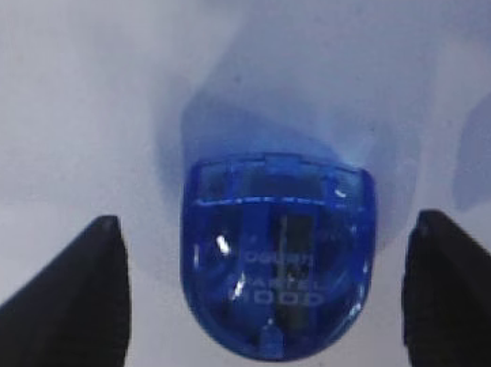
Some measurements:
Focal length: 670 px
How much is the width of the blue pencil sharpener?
approximately 1.4 inches
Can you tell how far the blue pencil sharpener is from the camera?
approximately 4.9 inches
